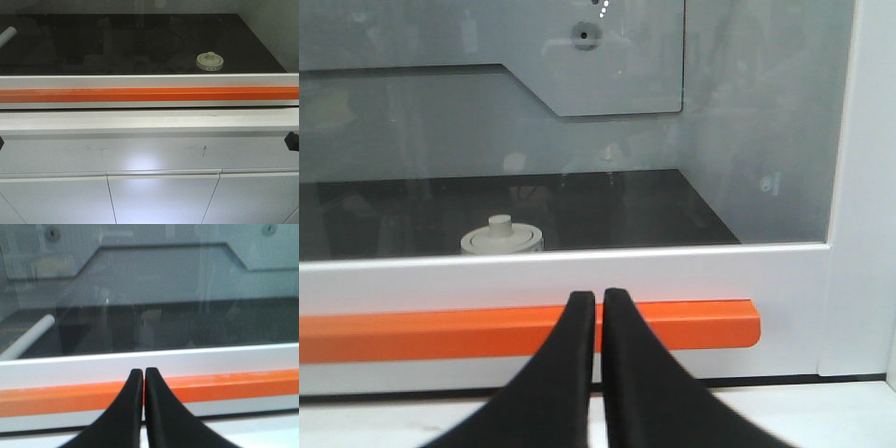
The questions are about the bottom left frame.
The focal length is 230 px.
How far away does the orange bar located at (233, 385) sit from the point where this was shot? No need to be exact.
approx. 29cm
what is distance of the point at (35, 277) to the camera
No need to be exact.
approx. 90cm
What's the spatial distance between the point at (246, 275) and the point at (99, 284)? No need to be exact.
approx. 63cm
